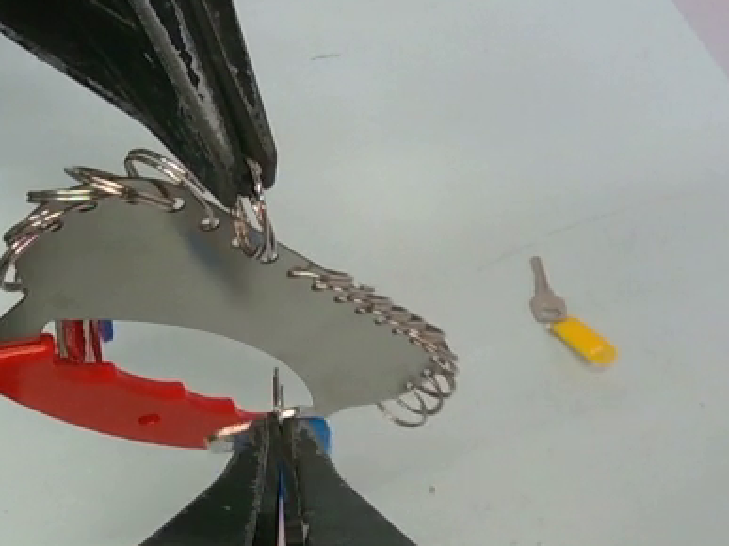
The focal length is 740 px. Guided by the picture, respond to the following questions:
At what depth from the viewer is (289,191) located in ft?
1.648

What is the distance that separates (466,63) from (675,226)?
20.7cm

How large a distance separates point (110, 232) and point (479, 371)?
358 mm

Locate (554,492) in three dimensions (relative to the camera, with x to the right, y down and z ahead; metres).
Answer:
(0.115, 0.134, 0.449)

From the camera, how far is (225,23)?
149 mm

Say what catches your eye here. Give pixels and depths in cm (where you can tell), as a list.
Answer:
- red plastic handle (100, 394)
- yellow-capped key (579, 336): 50.3 cm
- curved silver plate (178, 268)

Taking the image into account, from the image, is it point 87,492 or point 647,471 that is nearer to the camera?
point 87,492

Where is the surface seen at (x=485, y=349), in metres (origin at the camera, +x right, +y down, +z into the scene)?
(0.077, 0.050, 0.486)

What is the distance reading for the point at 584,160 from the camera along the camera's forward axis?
60.3 cm

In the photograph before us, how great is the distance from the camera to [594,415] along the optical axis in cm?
48.6

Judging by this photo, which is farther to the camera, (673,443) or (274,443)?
(673,443)

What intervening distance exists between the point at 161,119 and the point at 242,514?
0.097 meters

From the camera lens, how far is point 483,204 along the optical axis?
0.549 metres

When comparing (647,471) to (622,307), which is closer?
(647,471)

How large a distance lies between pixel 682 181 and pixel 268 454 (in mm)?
584

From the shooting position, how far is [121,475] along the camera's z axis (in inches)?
14.72

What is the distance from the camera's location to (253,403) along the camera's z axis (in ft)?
1.367

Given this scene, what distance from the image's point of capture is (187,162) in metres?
0.158
